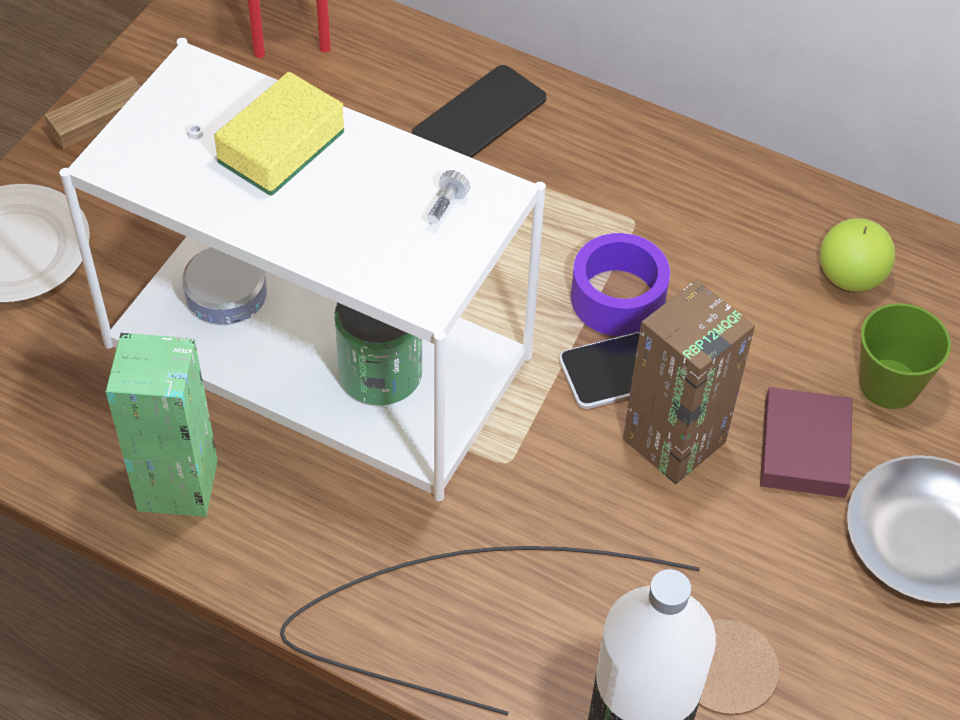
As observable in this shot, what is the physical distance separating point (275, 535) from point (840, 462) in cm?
55.6

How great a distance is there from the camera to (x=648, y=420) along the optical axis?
169.0cm

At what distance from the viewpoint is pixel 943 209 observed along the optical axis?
211.6 cm

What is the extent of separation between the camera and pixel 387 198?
1581 mm

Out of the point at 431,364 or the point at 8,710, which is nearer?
the point at 431,364

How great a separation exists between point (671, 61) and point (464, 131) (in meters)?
0.33

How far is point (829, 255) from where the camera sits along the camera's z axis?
6.015 ft

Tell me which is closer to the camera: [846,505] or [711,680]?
[711,680]

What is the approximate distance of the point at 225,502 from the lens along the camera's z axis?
1700 millimetres

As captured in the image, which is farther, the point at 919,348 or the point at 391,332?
the point at 919,348

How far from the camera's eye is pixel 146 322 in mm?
1804

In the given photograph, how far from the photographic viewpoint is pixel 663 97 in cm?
221.2

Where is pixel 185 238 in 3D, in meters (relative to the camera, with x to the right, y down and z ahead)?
(-0.316, -0.130, 1.870)

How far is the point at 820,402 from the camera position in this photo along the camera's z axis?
1753 millimetres

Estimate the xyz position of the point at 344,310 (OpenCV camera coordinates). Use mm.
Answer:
(-130, -47, 1668)

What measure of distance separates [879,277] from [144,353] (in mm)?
774

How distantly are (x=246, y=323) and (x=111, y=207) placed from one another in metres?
0.24
